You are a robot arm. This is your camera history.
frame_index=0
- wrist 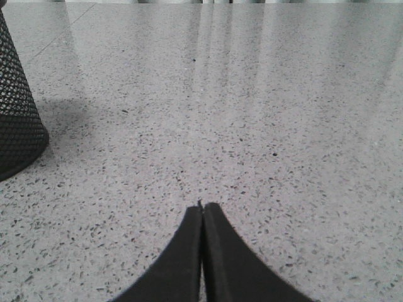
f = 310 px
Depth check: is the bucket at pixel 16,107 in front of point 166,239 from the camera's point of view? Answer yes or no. No
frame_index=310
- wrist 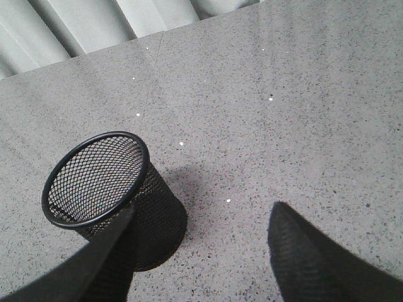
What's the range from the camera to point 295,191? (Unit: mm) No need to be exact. 283
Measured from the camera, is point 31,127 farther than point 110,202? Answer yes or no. Yes
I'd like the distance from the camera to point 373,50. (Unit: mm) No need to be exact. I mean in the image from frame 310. 374
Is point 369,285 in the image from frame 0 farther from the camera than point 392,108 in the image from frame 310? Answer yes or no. No
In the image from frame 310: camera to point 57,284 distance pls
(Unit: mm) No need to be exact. 68
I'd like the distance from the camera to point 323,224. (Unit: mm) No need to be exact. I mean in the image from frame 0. 165
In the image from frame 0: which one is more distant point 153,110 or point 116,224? point 153,110
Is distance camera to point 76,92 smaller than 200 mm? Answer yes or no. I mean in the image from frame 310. No
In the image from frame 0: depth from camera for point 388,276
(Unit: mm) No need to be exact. 142
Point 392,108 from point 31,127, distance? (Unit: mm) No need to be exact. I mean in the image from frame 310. 515
